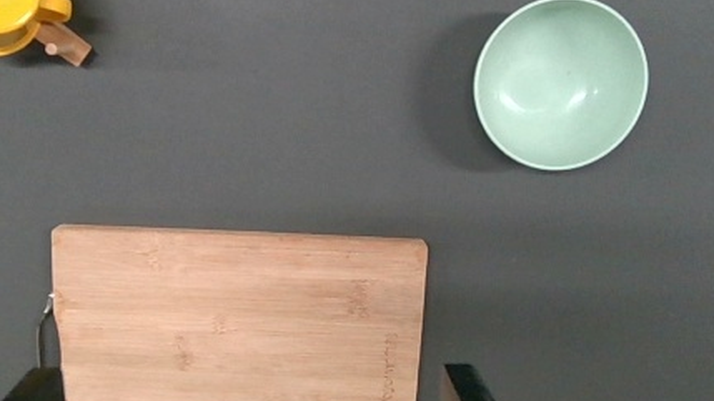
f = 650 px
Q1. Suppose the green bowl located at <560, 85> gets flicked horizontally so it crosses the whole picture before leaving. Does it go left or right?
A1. left

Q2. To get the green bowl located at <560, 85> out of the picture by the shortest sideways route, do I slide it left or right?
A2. right

